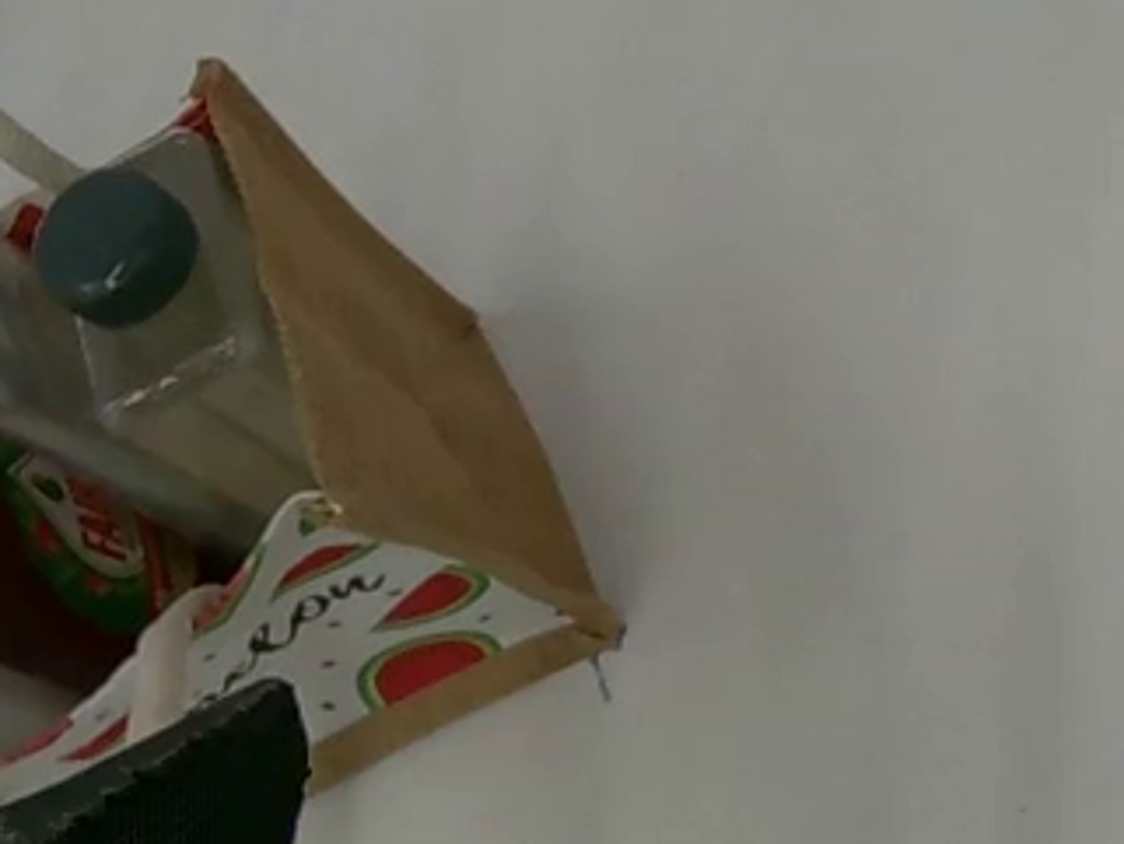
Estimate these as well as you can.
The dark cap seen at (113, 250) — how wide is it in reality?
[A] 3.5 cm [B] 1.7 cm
A
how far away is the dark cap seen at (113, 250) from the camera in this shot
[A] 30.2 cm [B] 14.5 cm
A
